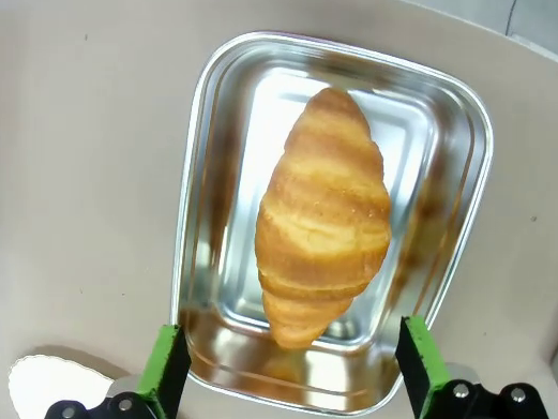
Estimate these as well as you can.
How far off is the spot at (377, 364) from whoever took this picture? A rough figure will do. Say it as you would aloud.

Twenty-two centimetres

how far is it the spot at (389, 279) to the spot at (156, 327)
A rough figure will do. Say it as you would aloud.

Sixteen centimetres

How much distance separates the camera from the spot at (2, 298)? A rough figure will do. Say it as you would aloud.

Twenty-eight centimetres

